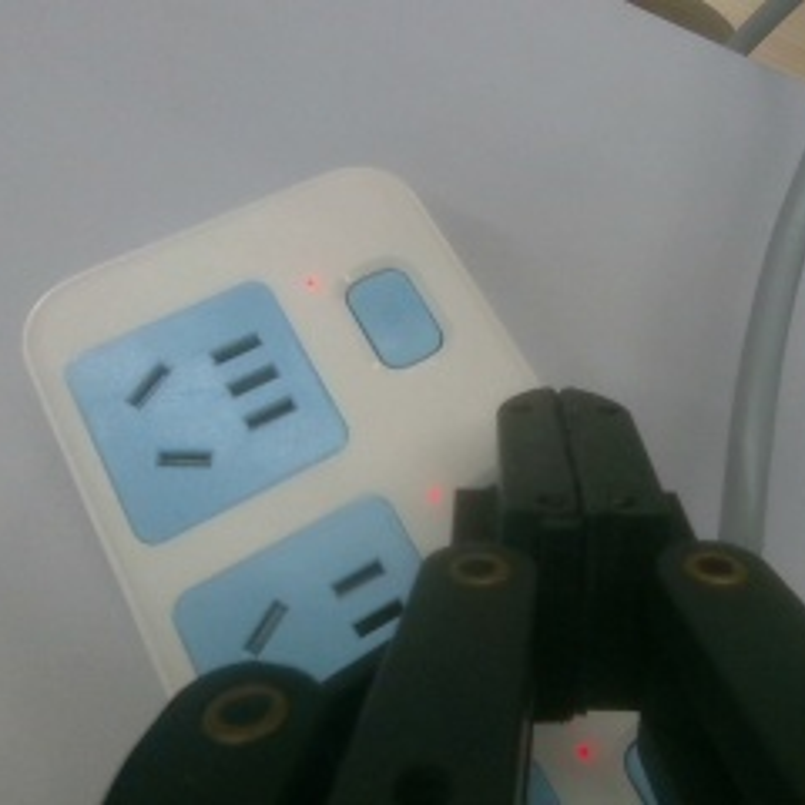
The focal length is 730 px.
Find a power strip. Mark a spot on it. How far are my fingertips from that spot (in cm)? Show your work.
Where the fingertips would meet: at (549, 444), depth ≈ 11.2 cm
Power strip: at (236, 437), depth ≈ 11.1 cm
Forward = object depth - fingertip depth = 11.1 - 11.2 = -0.1 cm
Right of the fingertips ≈ -4.8 cm
Down from the fingertips ≈ -0.1 cm
Straight-line distance = √(forward² + right² + down²) = √((-0.1)² + (-4.8)² + (-0.1)²) = 4.8 cm
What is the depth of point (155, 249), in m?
0.123
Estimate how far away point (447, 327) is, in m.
0.122
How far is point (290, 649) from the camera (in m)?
0.101
